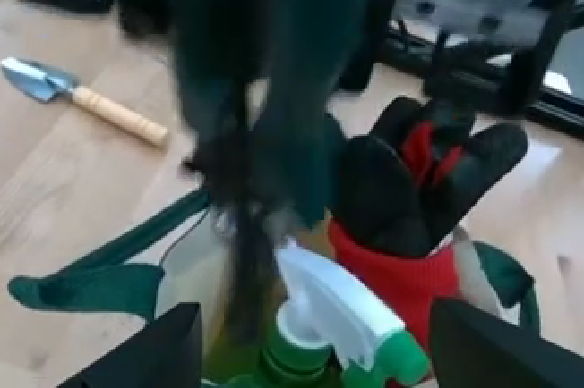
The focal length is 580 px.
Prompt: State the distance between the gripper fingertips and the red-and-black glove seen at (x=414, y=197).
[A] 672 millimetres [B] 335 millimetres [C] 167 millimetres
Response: C

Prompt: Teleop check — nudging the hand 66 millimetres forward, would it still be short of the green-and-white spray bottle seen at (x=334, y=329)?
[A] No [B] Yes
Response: B

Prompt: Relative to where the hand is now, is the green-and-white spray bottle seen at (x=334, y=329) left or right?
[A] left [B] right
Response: B

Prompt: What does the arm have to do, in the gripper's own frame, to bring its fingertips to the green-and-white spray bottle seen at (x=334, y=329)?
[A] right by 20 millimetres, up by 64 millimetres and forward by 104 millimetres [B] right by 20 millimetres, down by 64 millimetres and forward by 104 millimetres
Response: B

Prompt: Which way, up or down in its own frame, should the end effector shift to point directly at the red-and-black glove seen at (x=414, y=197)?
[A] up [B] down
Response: B

